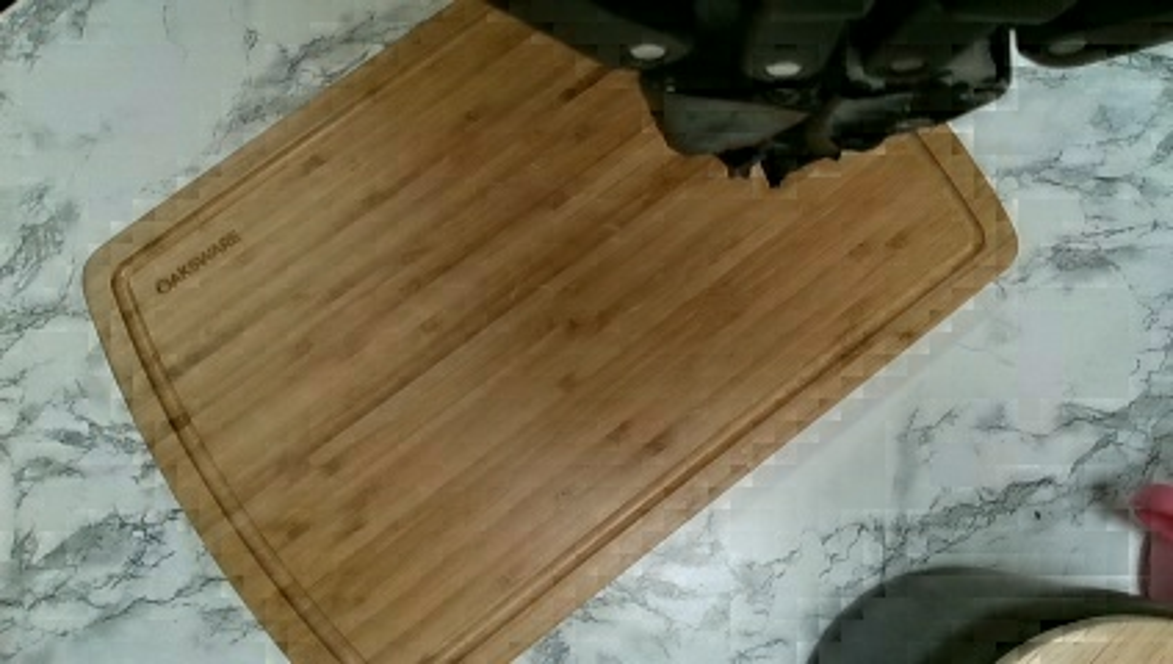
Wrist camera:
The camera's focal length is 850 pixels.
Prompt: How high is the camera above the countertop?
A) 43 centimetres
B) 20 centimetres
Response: A

